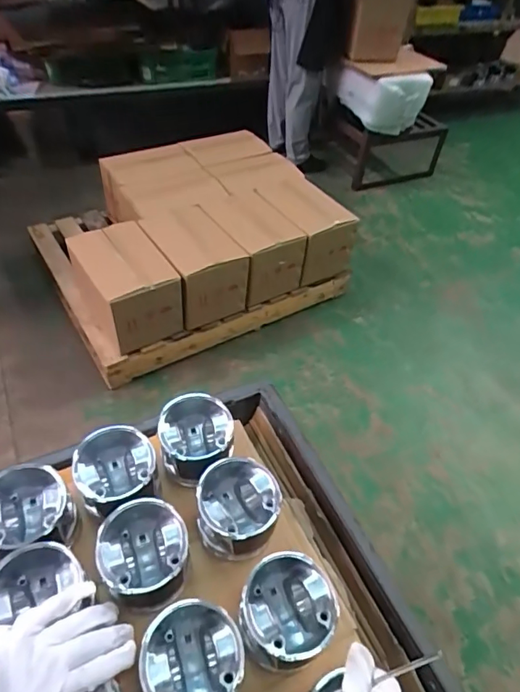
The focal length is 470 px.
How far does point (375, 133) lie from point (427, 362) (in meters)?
1.10

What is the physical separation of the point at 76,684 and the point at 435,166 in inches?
101.36

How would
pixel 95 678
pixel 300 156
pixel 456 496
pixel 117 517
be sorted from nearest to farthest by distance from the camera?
pixel 95 678, pixel 117 517, pixel 456 496, pixel 300 156

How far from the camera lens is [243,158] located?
180.5 centimetres

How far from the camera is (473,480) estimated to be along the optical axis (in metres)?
1.36

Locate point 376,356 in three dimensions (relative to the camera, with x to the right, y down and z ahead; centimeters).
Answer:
(42.3, 3.7, 172.5)

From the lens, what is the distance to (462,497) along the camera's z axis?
4.398 feet

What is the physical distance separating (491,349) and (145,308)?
1215 mm

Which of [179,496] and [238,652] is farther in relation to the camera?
[179,496]

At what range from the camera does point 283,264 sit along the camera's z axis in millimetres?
1588

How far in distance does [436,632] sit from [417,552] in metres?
0.18

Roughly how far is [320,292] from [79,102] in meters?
1.15

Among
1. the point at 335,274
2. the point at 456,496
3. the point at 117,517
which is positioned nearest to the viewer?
the point at 117,517

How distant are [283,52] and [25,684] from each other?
2288 mm

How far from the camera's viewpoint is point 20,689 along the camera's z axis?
376mm

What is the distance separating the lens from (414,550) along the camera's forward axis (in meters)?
1.24

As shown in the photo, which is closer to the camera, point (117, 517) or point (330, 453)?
point (117, 517)

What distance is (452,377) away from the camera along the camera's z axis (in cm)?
165.9

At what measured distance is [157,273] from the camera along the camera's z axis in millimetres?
1330

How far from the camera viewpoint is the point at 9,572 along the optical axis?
490mm

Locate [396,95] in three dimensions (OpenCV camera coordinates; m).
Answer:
(0.559, -1.024, 1.940)

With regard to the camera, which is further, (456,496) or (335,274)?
(335,274)

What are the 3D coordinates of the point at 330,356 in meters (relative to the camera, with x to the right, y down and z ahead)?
(0.258, 0.039, 1.734)
